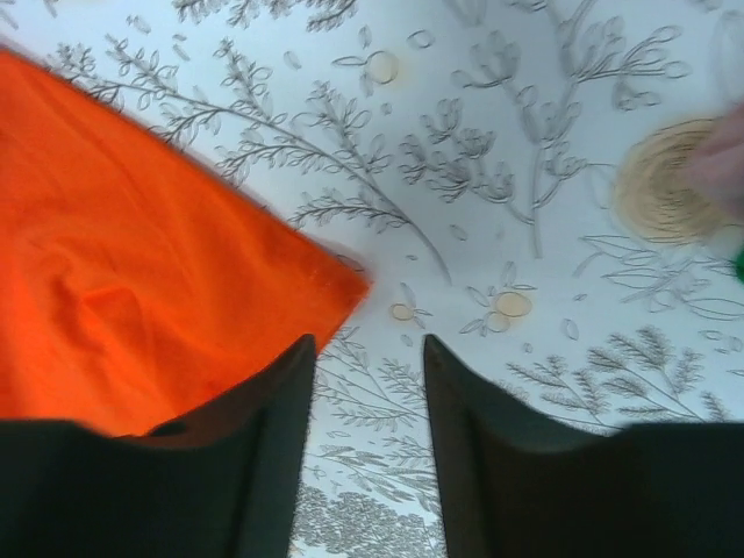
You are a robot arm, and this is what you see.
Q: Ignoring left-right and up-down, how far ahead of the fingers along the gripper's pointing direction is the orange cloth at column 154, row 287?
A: 4.5 cm.
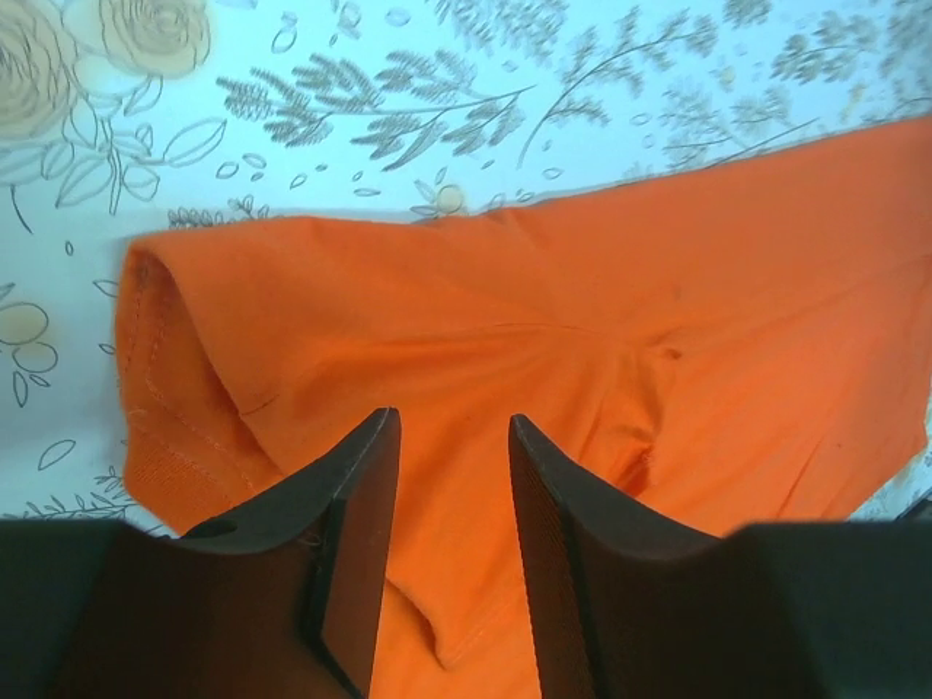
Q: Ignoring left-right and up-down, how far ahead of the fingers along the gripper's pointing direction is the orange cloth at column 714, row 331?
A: 13.4 cm.
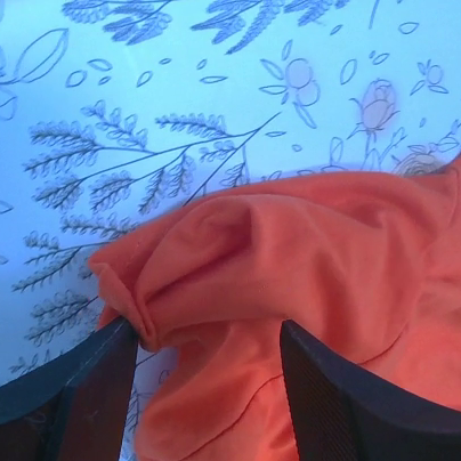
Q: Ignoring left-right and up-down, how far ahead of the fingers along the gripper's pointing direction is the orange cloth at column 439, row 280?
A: 4.4 cm.
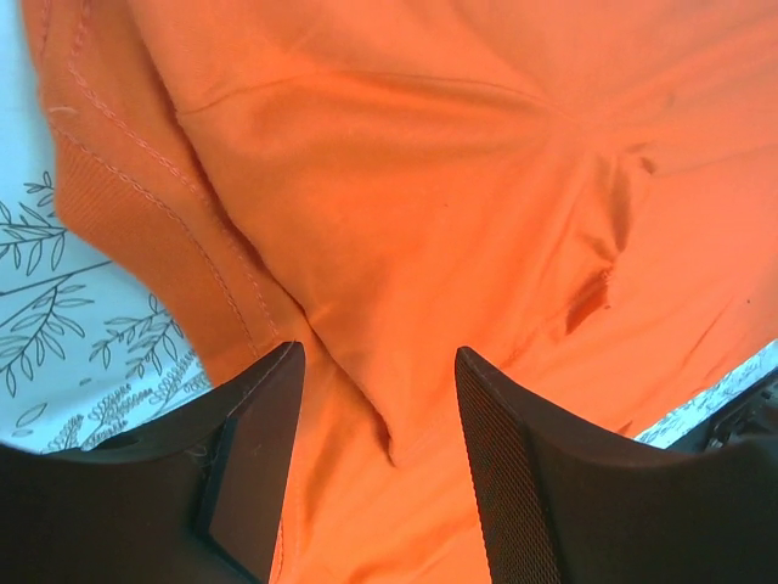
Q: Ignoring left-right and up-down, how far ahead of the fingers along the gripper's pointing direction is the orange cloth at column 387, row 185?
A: 4.7 cm.
